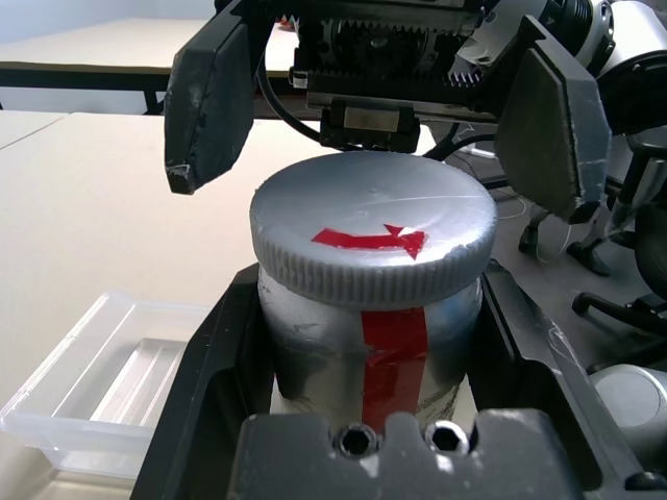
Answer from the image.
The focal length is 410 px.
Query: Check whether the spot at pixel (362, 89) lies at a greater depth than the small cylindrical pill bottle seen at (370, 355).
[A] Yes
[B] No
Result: [A]
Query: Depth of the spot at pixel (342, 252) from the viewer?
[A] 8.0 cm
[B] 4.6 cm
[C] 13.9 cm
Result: [A]
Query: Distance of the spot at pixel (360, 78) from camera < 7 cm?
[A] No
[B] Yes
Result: [A]
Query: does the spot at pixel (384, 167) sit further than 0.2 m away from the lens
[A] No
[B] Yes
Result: [A]
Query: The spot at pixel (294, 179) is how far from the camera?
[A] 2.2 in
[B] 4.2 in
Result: [B]
